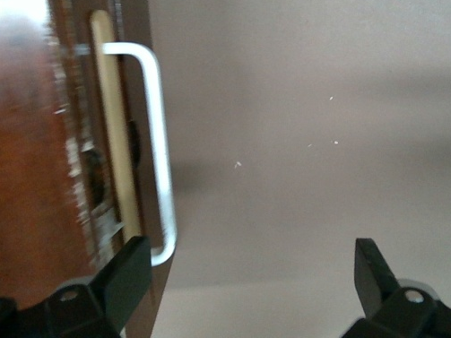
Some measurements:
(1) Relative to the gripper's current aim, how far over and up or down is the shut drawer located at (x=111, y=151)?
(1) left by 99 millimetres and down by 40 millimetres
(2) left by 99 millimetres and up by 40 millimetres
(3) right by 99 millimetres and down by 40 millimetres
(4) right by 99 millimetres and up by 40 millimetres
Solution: (2) left by 99 millimetres and up by 40 millimetres
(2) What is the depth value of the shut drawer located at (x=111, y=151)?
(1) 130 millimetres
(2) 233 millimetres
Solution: (2) 233 millimetres
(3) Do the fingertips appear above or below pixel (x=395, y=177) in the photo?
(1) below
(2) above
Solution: (1) below
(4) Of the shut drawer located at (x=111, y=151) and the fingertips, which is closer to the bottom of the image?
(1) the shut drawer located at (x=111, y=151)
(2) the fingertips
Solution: (2) the fingertips
